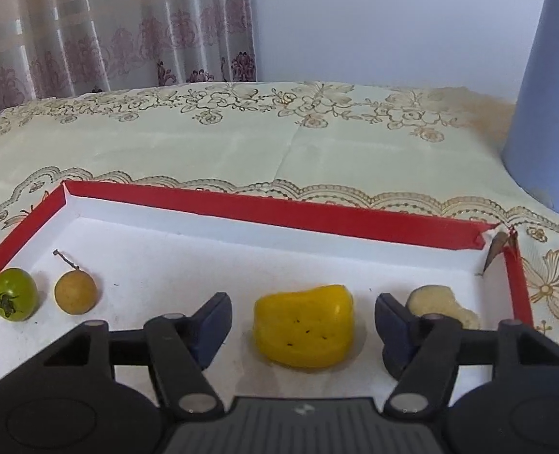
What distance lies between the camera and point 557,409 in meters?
0.04

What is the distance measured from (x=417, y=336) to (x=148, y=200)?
20.1cm

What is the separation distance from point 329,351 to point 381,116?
0.29m

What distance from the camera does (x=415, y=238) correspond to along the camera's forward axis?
19.3cm

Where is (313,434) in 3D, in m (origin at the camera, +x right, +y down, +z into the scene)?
(0.005, 0.033, 0.051)

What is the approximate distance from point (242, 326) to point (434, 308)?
9.7 centimetres

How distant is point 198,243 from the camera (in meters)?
0.23

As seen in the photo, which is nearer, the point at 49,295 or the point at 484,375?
the point at 484,375

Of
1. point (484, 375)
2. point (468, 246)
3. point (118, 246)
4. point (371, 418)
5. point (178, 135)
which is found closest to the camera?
point (371, 418)

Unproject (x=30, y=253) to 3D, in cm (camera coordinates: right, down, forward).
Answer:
(-18.8, 2.2, 22.4)

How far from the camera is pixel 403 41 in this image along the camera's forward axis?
86.2 centimetres

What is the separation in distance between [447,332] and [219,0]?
1.23m

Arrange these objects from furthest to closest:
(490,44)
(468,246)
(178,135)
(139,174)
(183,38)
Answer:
1. (183,38)
2. (490,44)
3. (178,135)
4. (139,174)
5. (468,246)

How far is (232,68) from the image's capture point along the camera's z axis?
1.19 metres

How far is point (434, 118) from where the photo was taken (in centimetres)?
35.8

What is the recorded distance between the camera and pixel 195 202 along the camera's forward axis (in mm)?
226

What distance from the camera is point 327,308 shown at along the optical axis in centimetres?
15.7

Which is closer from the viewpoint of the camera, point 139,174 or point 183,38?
point 139,174

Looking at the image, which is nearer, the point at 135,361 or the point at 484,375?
the point at 135,361

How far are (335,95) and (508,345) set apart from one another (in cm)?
40.0

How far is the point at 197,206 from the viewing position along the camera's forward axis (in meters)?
0.23

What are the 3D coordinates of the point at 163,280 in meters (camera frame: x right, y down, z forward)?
(-0.071, 0.033, 0.210)

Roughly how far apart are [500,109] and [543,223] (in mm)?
226
